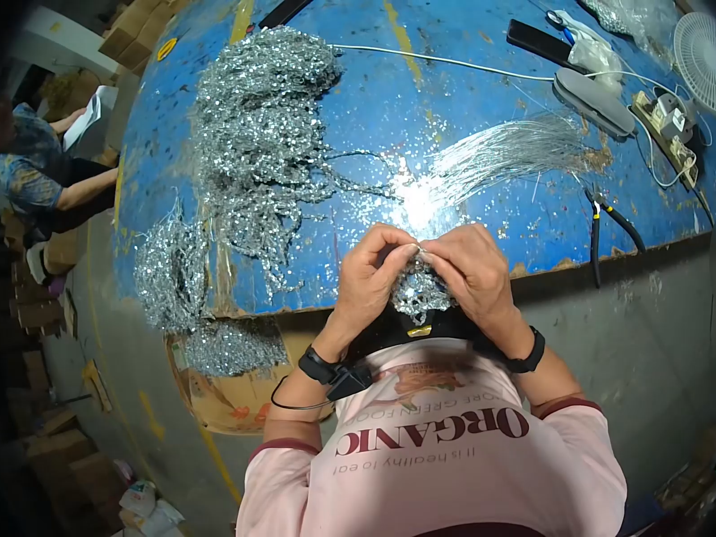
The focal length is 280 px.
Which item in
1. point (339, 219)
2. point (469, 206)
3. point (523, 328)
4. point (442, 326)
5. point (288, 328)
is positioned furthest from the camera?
point (288, 328)

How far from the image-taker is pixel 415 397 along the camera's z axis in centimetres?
28.2

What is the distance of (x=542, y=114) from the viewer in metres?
0.300

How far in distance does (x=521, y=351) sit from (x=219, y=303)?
0.458 metres

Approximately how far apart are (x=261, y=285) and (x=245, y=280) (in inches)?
1.24

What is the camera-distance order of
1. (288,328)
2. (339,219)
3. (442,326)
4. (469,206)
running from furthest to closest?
(288,328), (442,326), (339,219), (469,206)

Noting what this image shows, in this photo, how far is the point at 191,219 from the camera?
44.2 centimetres

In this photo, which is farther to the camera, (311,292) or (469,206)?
(311,292)

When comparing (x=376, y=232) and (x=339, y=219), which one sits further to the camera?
(x=339, y=219)

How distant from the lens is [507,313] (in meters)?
0.257

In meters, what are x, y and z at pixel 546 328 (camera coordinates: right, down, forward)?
(0.772, 0.254, 0.925)

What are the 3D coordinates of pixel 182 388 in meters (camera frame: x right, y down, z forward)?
(-0.887, 0.602, 1.084)

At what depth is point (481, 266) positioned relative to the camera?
0.236m

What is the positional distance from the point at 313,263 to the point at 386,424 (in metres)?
0.233

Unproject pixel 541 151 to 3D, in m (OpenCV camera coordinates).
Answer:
(0.257, -0.165, 0.300)

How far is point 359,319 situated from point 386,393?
0.113 meters

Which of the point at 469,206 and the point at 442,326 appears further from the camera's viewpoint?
the point at 442,326

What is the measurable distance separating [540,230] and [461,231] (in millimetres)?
152

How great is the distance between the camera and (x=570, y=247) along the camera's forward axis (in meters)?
0.296

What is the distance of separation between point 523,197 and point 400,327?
36.4 cm

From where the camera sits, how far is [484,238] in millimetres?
250

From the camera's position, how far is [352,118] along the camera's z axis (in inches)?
14.65

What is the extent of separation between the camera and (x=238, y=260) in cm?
41.7
